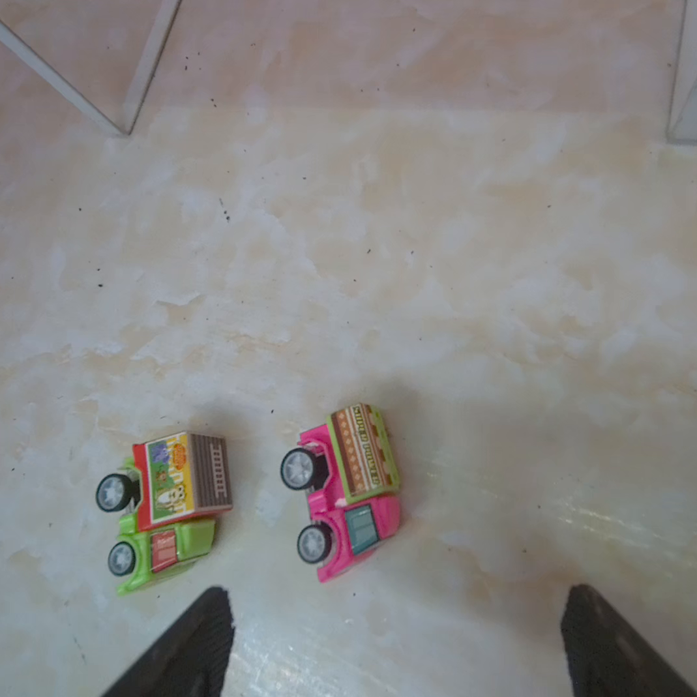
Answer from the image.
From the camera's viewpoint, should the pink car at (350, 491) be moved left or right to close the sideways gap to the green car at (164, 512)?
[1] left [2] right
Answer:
1
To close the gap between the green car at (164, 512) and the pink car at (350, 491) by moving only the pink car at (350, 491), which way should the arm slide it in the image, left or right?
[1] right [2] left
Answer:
2
